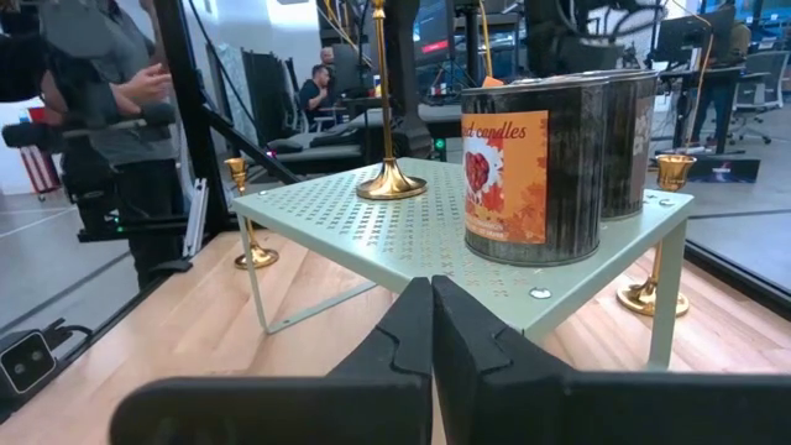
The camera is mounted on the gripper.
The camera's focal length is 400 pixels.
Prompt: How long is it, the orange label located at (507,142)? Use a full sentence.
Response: At full length, the orange label located at (507,142) measures close to 63 mm.

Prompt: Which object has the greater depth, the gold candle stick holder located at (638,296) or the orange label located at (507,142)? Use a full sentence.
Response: From the camera's viewpoint, the farther of the gold candle stick holder located at (638,296) and the orange label located at (507,142) is the gold candle stick holder.

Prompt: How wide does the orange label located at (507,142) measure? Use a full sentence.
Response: The width of the orange label located at (507,142) is 41 mm.

